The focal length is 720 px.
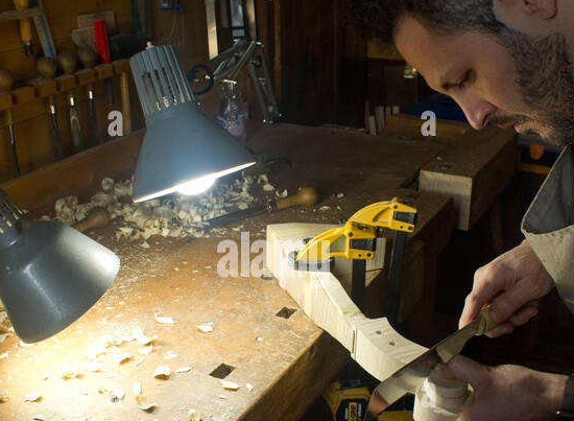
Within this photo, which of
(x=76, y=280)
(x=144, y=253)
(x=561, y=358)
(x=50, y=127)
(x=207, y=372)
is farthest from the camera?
(x=561, y=358)

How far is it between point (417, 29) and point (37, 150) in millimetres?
1815

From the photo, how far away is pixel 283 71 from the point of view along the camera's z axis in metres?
4.15

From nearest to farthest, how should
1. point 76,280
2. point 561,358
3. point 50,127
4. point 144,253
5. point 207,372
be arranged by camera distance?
point 76,280
point 207,372
point 144,253
point 50,127
point 561,358

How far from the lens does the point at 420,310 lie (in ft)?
8.63

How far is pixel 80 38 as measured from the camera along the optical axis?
284cm

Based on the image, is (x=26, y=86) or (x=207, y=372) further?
(x=26, y=86)

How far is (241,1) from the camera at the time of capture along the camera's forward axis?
3738 mm

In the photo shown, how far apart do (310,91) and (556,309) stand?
1989 mm

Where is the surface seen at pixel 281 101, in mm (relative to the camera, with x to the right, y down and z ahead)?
(-35, -595, 4182)

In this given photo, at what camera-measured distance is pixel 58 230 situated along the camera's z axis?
4.41 feet

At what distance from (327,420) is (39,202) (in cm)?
153

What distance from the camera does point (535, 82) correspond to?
1381 millimetres

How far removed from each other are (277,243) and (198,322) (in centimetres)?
38

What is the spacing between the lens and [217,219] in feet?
7.86

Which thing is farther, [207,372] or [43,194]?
[43,194]

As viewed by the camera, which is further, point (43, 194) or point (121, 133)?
point (121, 133)

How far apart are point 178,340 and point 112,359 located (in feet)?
0.55

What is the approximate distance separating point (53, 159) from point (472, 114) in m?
1.83

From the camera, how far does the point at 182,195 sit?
2589 millimetres

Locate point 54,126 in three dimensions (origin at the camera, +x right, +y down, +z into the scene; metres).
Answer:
(-0.87, -0.30, 2.75)

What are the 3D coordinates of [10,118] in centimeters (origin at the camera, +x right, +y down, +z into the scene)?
(-97, -31, 257)

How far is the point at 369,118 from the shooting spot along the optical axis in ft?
11.1
